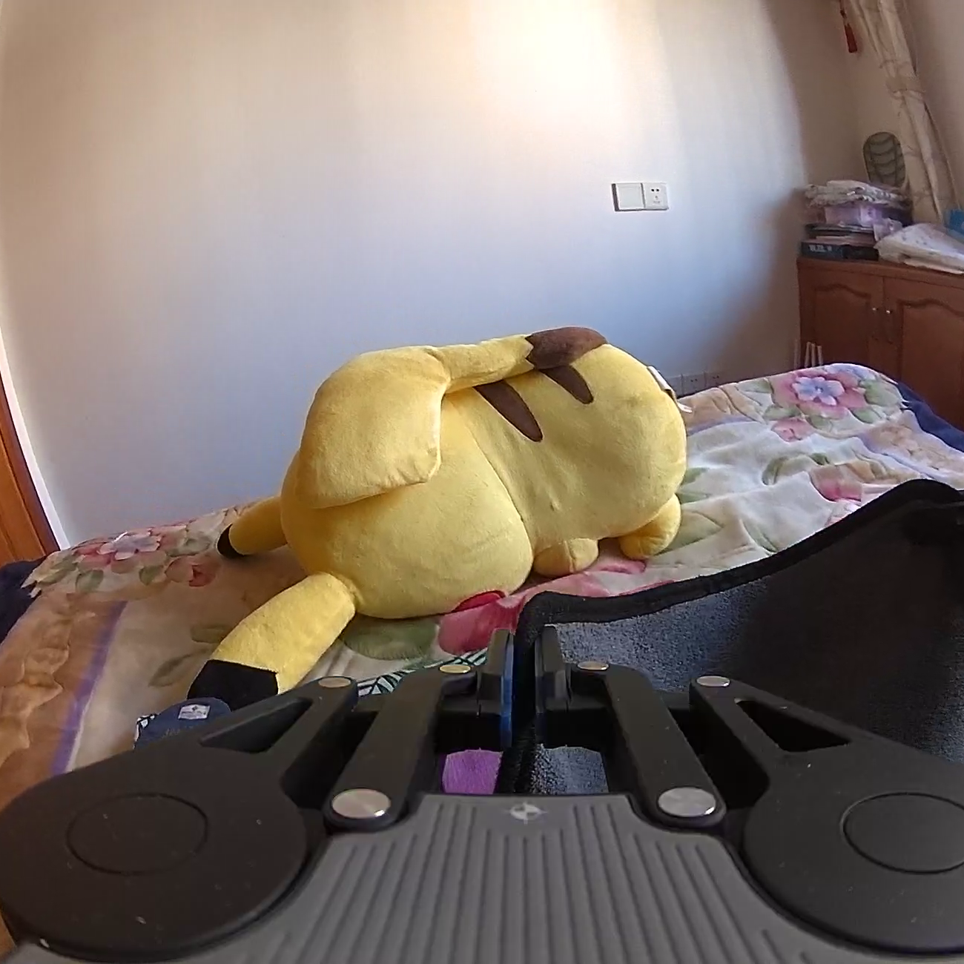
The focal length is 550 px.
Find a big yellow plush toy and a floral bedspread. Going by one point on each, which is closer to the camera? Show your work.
Big yellow plush toy: pixel (486, 475), depth ≈ 46.1 cm
Floral bedspread: pixel (805, 453), depth ≈ 67.7 cm
Depths: 46.1 < 67.7
Closer: big yellow plush toy
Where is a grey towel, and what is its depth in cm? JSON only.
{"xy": [820, 638], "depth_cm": 20.2}
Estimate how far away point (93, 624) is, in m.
0.437
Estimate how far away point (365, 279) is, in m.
1.280
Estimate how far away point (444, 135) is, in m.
1.172
